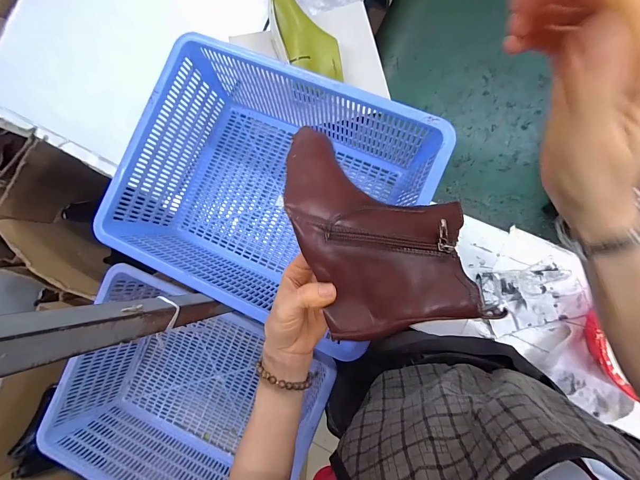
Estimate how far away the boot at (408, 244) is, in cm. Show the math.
Endpoints: (308, 126), (383, 337)
True size ≈ 22.7 cm
Size in the image = √((383 − 308)² + (337 − 126)²) = 224 px
Focal length ≈ 300 px
Depth = focal length × true size / size in the image = 300 × 22.7 / 224 = 30.4 cm
